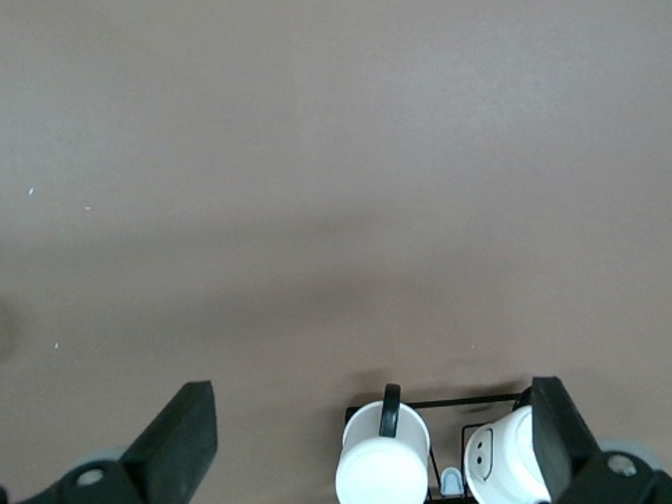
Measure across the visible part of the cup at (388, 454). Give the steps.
Actual size ≈ 7.8 cm
Edges: (342, 451), (426, 457)
Size in the image = sqrt((426 - 342)^2 + (457 - 451)^2) = 84 px
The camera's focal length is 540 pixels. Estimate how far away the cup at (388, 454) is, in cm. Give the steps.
Depth = focal length * actual size / size in the image = 540 * 7.8 / 84 = 50.1 cm
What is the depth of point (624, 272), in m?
0.625
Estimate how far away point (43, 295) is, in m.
0.622
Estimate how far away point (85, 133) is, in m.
0.603
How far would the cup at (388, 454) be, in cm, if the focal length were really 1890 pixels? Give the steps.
Depth = focal length * actual size / size in the image = 1890 * 7.8 / 84 = 175.5 cm
